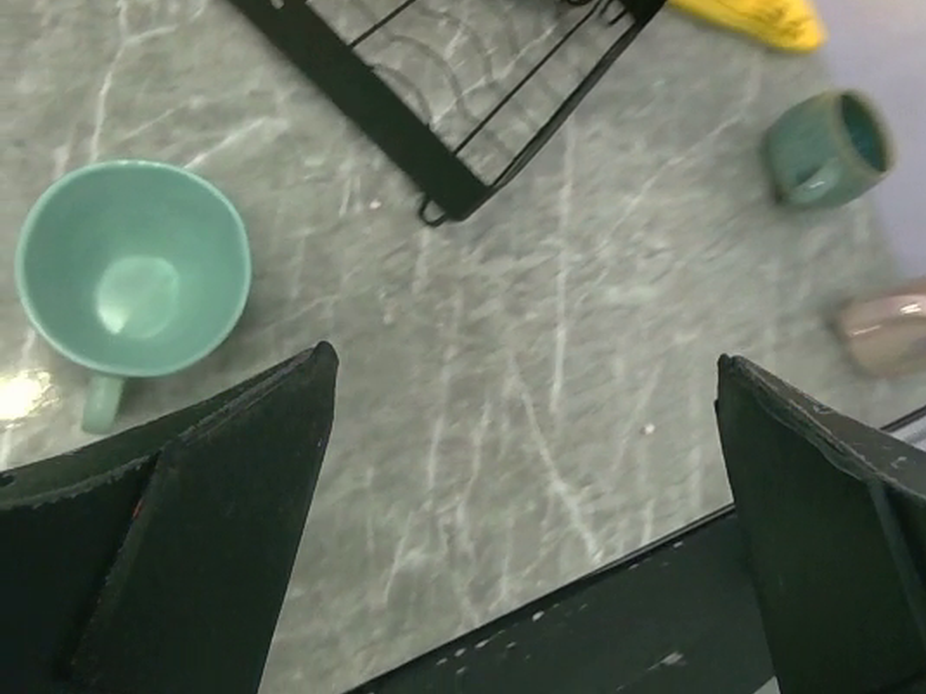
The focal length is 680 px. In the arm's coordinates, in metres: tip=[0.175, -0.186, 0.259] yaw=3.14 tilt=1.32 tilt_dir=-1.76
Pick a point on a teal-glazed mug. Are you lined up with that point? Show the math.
Teal-glazed mug: pixel (132, 255)
Going straight down, the gripper lands at: (255, 467)
Error right in the image ≈ -0.076 m
Error up in the image ≈ 0.094 m
Image right, in the arm's axes = (cos(yaw), sin(yaw)) = (cos(3.14), sin(3.14)) = (-1.000, 0.002)
Image up, in the arm's axes = (-sin(yaw), cos(yaw)) = (-0.002, -1.000)
Move = error right × image right + error up × image up = -0.076 × (-1.000, 0.002) + 0.094 × (-0.002, -1.000) = (0.076, -0.094) m
Goal = tip + move = (0.175, -0.186) + (0.076, -0.094) = (0.251, -0.280) m
Distance to move = √(0.076² + (-0.094)²) = 0.121 m
Lined up (within 0.02 m)? 0.121 ≥ 0.02, so no
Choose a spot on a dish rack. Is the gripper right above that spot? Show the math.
Dish rack: pixel (502, 130)
Going straight down, the gripper lands at: (255, 467)
Error right in the image ≈ 0.127 m
Error up in the image ≈ 0.245 m
Image right, in the arm's axes = (cos(yaw), sin(yaw)) = (cos(3.14), sin(3.14)) = (-1.000, 0.002)
Image up, in the arm's axes = (-sin(yaw), cos(yaw)) = (-0.002, -1.000)
Move = error right × image right + error up × image up = 0.127 × (-1.000, 0.002) + 0.245 × (-0.002, -1.000) = (-0.127, -0.245) m
Goal = tip + move = (0.175, -0.186) + (-0.127, -0.245) = (0.048, -0.431) m
Distance to move = √((-0.127)² + (-0.245)²) = 0.276 m
Lined up (within 0.02 m)? 0.276 ≥ 0.02, so no
